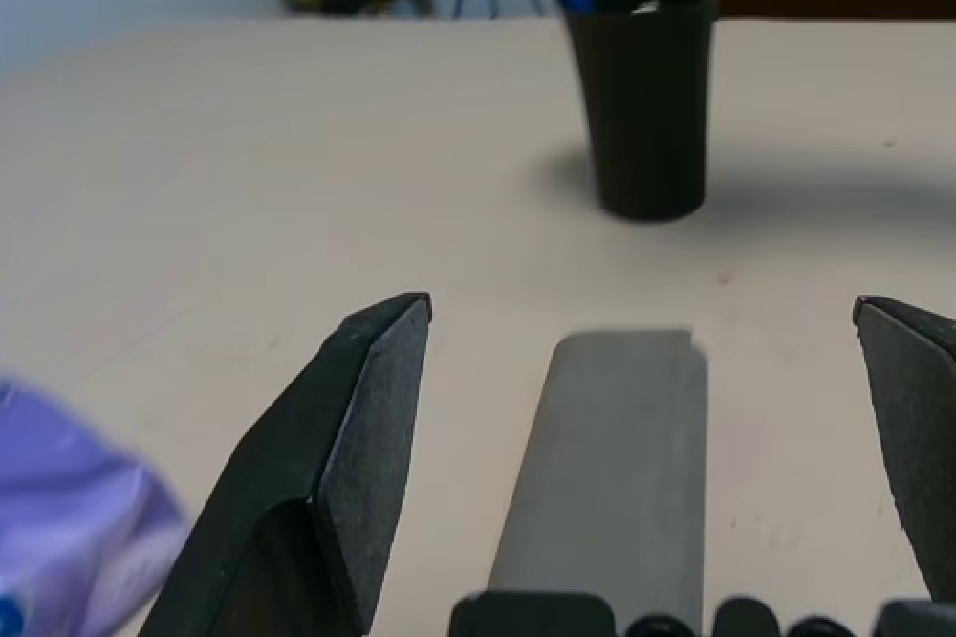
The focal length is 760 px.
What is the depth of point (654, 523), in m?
0.209
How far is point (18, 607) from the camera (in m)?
0.196
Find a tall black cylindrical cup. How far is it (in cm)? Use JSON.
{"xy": [641, 27], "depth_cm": 33.2}
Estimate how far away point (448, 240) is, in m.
0.408
